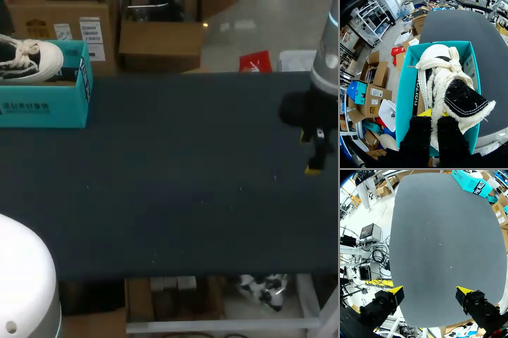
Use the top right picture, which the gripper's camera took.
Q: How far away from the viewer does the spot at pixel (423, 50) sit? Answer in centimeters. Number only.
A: 25.3
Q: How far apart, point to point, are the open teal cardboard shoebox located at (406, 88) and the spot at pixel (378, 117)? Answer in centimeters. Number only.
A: 115.5
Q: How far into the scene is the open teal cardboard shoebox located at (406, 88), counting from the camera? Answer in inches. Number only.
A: 9.3
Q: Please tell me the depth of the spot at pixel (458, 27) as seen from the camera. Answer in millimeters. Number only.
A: 377
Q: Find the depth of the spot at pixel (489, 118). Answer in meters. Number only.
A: 0.201
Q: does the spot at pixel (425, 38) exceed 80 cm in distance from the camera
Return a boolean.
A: false
